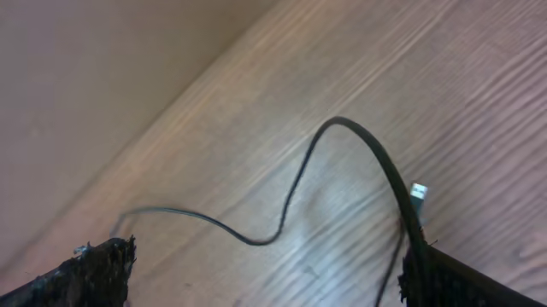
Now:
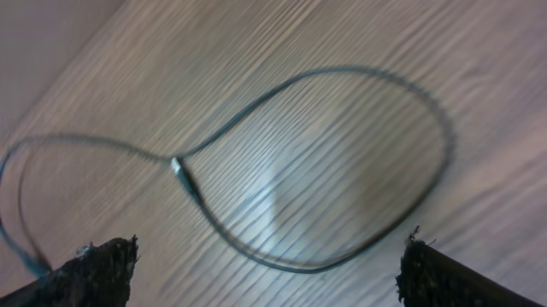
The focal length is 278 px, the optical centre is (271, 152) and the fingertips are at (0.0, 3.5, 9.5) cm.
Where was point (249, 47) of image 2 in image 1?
[353, 73]
